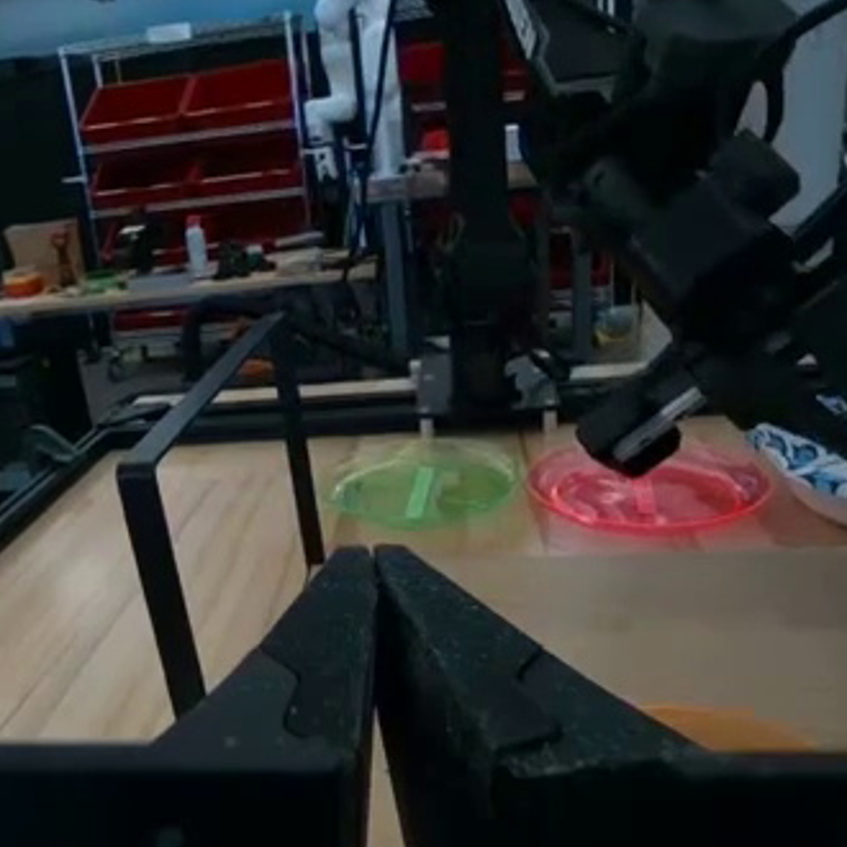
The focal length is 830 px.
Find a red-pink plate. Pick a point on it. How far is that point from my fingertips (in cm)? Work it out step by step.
Where the fingertips would meet: pixel (386, 594), depth ≈ 11.0 cm
Red-pink plate: pixel (658, 494), depth ≈ 56.8 cm
Ahead = object depth − fingertip depth = 56.8 − 11.0 = 45.8 cm
Right of the fingertips ≈ 22.9 cm
Down from the fingertips ≈ 1.2 cm
Total distance = √(ahead² + right² + down²) = √(45.8² + 22.9² + 1.2²) = 51.2 cm
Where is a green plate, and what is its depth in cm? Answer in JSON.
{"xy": [424, 486], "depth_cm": 63.7}
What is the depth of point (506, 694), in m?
0.07
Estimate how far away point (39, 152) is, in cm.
409.0
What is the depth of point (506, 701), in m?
0.07
